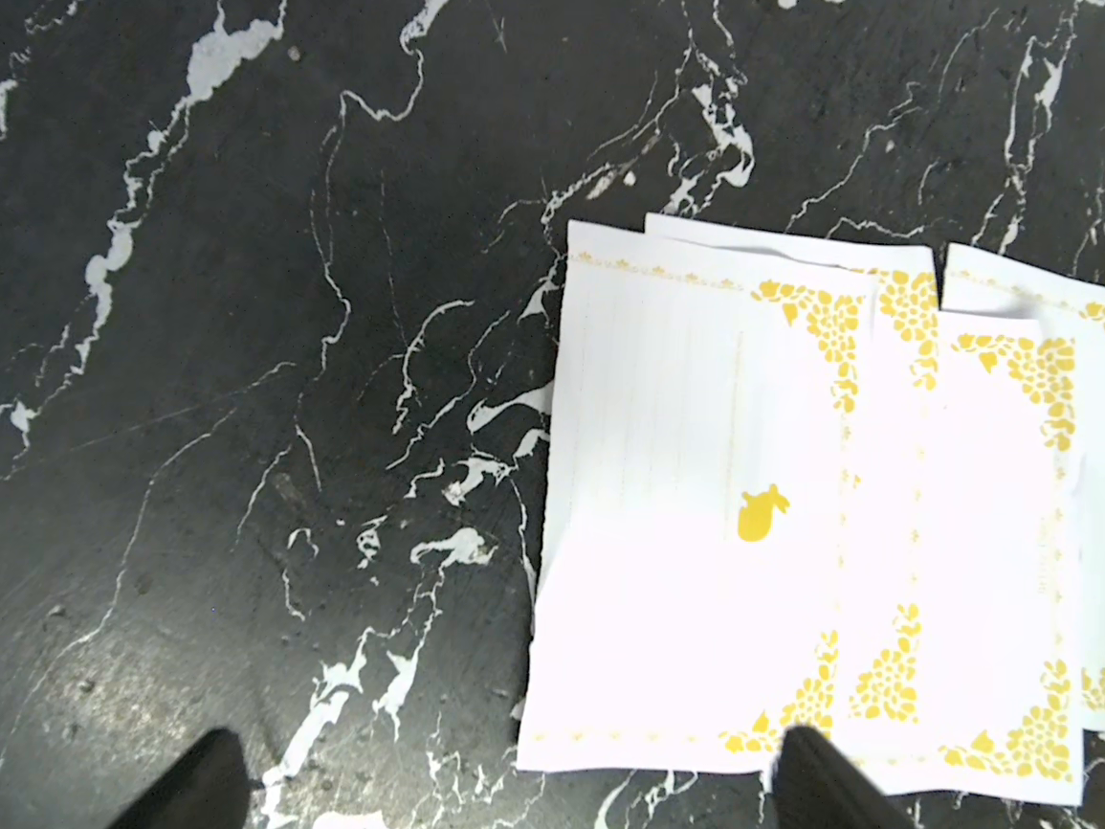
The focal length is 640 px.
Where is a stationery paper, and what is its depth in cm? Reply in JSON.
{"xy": [709, 395], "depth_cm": 19.0}
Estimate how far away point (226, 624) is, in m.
0.164
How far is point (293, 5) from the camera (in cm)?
16.8
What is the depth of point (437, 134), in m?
0.177
